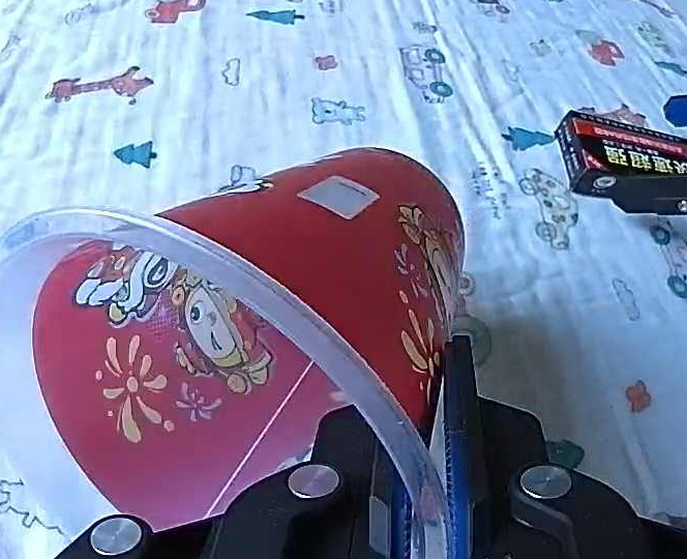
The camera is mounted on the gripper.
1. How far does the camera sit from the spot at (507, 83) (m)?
0.343 m or so.
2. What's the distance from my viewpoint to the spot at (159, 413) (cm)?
I'd estimate 13.2 cm.
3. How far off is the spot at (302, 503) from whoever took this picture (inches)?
Somewhere near 3.0 in.
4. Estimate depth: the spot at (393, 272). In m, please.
It's 0.112 m away.
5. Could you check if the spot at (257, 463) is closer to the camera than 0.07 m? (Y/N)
N.
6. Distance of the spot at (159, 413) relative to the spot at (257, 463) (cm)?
Approximately 2.3 cm.
